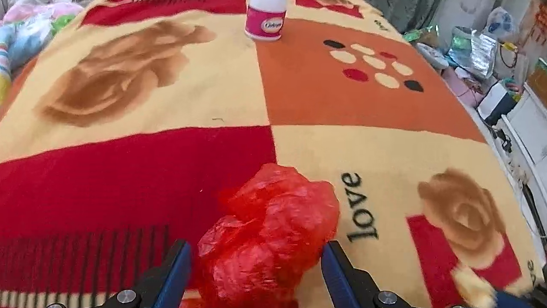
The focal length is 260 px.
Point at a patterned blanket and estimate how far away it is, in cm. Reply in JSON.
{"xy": [157, 83], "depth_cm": 23.2}
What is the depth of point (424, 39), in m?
1.478
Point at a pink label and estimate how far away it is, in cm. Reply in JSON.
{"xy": [264, 24], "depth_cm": 28.9}
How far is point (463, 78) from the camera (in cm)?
132.7
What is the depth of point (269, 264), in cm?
10.3
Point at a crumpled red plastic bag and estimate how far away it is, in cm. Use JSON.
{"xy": [269, 241], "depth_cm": 10.5}
